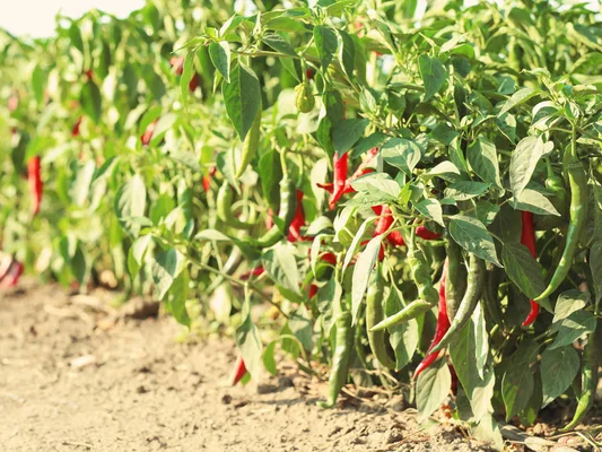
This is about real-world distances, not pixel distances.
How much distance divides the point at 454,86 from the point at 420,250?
0.44 meters

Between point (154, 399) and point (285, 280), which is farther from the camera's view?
point (154, 399)

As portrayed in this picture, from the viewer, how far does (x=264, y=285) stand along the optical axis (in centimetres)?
341

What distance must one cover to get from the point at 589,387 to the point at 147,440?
48.1 inches

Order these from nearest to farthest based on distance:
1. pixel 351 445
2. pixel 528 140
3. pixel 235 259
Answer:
pixel 528 140 → pixel 351 445 → pixel 235 259

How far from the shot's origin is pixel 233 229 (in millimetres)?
3167

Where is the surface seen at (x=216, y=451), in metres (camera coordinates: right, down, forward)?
(-0.23, 0.62, 2.35)

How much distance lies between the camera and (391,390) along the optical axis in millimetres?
2658

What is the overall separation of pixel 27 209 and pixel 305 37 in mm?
2226

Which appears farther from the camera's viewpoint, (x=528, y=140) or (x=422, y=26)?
(x=422, y=26)

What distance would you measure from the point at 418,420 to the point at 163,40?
1.92 meters

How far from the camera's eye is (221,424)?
8.51 ft

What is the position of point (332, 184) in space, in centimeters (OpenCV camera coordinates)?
(9, -12, 240)

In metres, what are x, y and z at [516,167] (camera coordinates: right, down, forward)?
(0.47, -0.13, 1.87)

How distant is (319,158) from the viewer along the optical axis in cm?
276

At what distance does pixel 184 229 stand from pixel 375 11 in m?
0.88

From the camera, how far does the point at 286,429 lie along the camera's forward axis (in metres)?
2.52

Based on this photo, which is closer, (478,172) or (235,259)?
(478,172)

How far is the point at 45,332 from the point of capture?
3.85 metres

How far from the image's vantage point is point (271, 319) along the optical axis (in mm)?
3514

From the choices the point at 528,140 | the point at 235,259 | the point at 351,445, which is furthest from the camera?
the point at 235,259

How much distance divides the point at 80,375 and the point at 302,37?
5.00 feet

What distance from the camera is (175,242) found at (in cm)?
265
